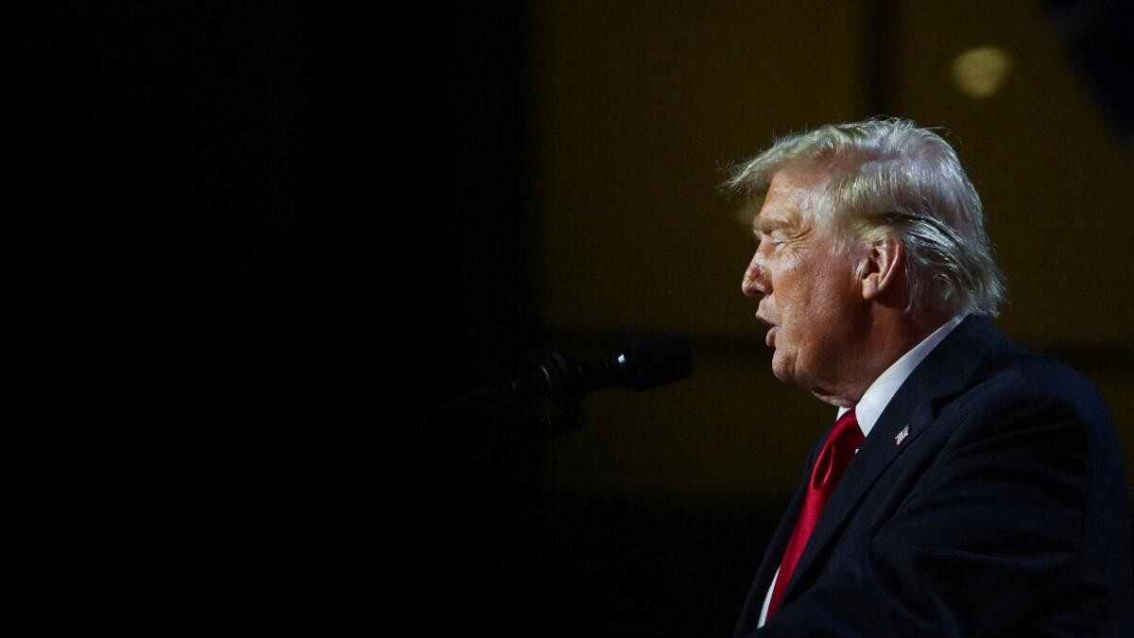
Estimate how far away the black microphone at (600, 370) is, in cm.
708.0
